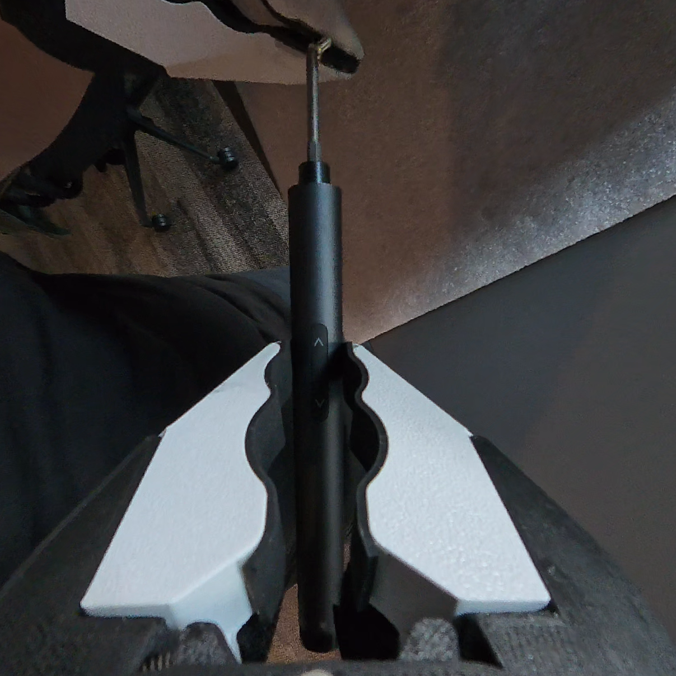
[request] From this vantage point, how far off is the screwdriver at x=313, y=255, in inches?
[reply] 5.5 in or so.
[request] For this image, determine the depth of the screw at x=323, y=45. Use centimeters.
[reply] 14.6 cm from the camera.
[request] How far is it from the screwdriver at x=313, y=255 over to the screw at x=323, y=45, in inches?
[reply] Best guess: 2.5 in.
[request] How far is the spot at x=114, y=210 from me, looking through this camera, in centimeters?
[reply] Around 185.0 cm.
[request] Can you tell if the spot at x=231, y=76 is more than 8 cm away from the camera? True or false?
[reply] True
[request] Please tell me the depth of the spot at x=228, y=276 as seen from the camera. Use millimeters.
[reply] Estimated at 468 mm.
